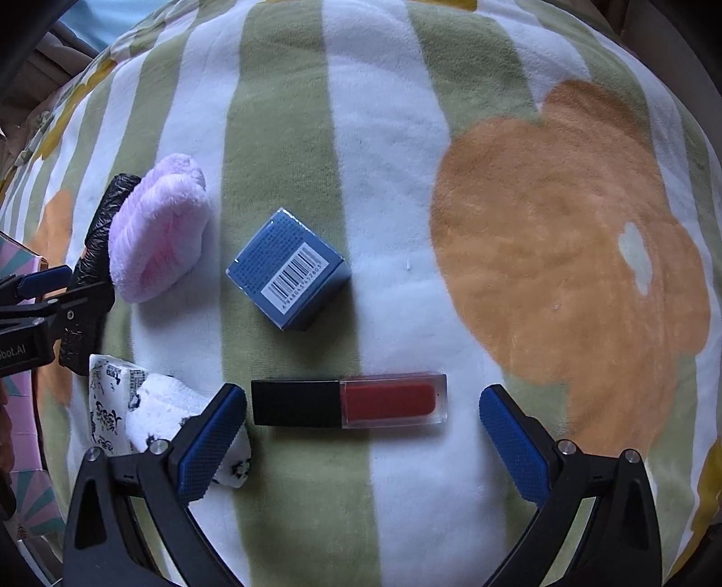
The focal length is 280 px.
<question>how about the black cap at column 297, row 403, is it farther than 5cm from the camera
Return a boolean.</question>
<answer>true</answer>
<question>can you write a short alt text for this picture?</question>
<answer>a gripper's blue-padded jaws reach toward a lip gloss tube on a striped floral blanket, with a small blue box and a fluffy pink band nearby.</answer>
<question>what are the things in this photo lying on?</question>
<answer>they're on a soft blanket with green and white stripes and big orange flowers.</answer>
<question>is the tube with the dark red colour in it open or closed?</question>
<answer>it's closed, with its black cap on.</answer>
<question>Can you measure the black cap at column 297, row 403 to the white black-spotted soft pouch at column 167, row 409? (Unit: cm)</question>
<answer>6</answer>
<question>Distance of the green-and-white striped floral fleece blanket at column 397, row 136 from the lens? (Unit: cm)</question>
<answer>13</answer>
